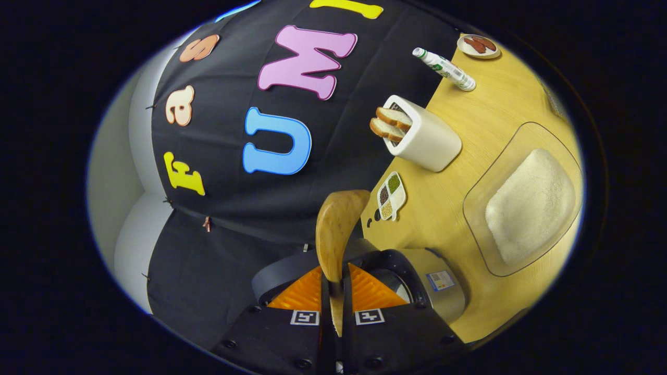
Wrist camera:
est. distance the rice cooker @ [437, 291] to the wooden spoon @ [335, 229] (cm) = 23.7
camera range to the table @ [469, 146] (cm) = 29.9
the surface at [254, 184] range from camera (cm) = 72.0
